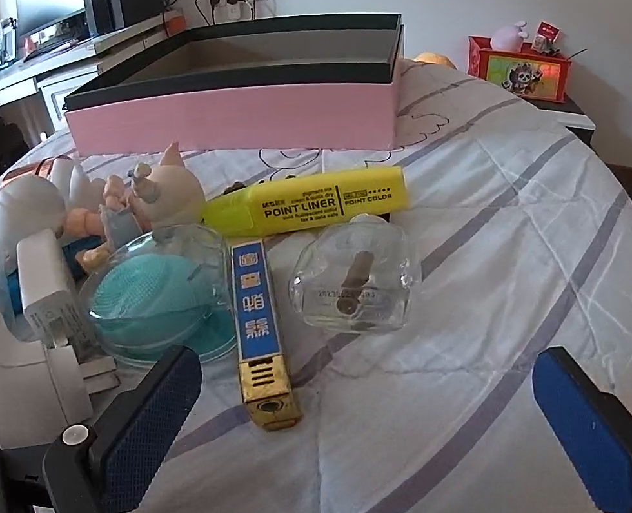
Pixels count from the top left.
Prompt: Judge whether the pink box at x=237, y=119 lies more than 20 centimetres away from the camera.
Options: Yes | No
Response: Yes

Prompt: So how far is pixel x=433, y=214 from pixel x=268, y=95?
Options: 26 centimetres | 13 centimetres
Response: 13 centimetres

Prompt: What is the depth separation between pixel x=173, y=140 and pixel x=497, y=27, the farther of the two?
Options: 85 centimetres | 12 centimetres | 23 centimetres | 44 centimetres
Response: 85 centimetres

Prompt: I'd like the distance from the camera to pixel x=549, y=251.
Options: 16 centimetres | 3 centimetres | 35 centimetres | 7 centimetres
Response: 16 centimetres

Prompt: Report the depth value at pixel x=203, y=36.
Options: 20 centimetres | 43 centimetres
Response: 43 centimetres

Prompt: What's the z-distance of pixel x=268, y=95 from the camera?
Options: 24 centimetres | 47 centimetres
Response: 24 centimetres

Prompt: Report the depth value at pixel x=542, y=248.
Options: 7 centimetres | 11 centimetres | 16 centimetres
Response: 16 centimetres

